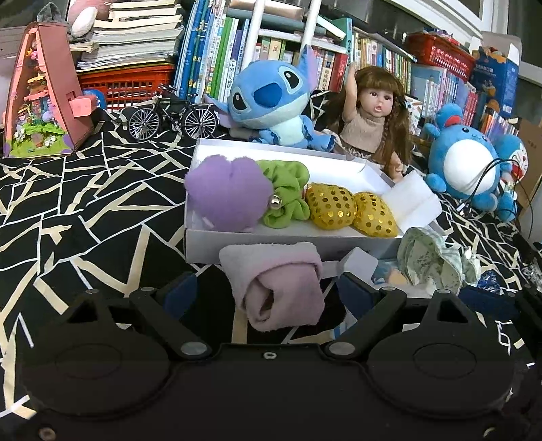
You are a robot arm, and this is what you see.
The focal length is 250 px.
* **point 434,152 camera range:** 51 centimetres.
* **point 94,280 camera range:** 16 centimetres.
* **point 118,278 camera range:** 17 centimetres.
